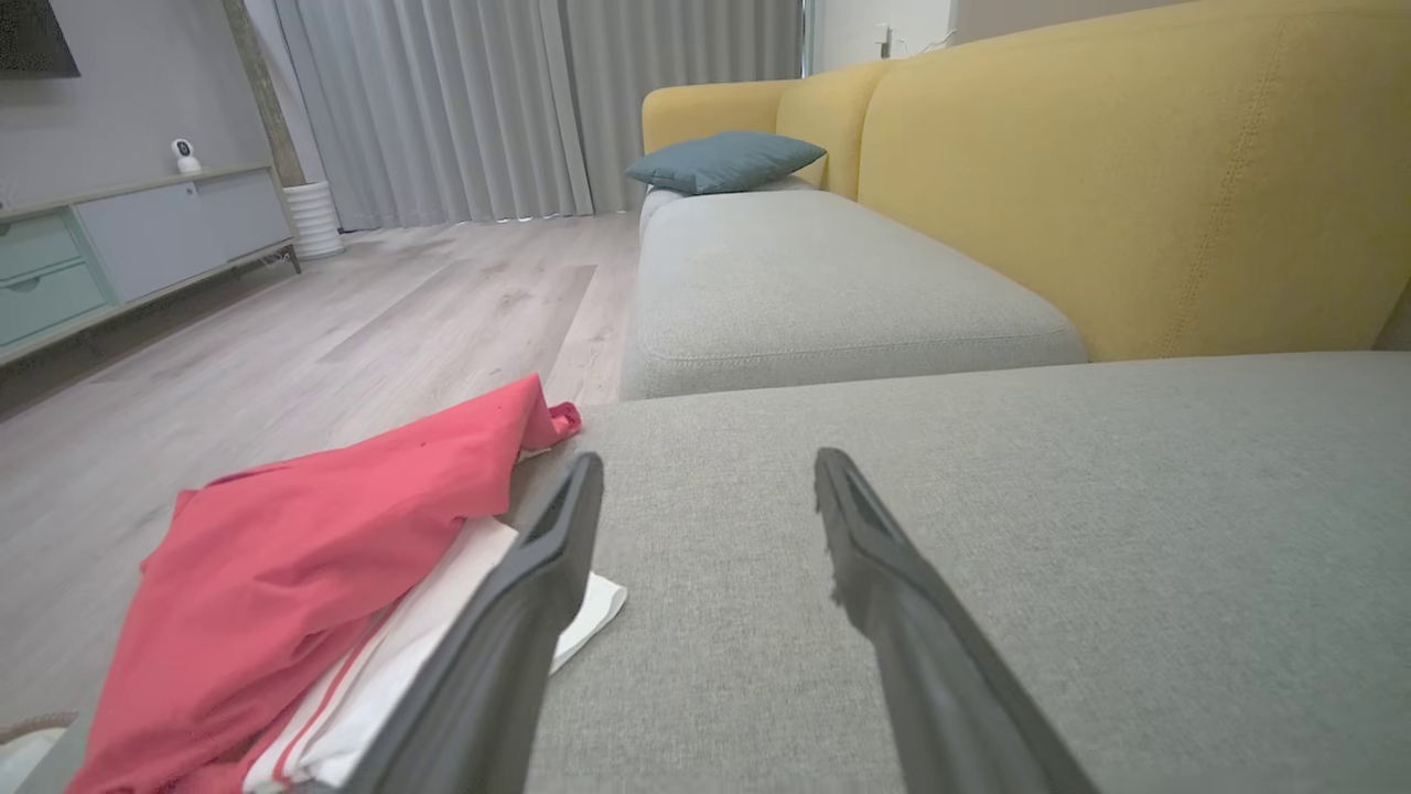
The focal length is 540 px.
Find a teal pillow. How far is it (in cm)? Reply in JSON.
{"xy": [732, 161], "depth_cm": 158.5}
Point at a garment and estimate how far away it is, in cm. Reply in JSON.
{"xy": [315, 533], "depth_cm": 23.8}
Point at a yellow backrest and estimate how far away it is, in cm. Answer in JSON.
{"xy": [1153, 156], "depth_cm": 56.5}
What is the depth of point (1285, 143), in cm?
47.3
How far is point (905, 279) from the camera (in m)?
0.707
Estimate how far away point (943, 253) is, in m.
0.853
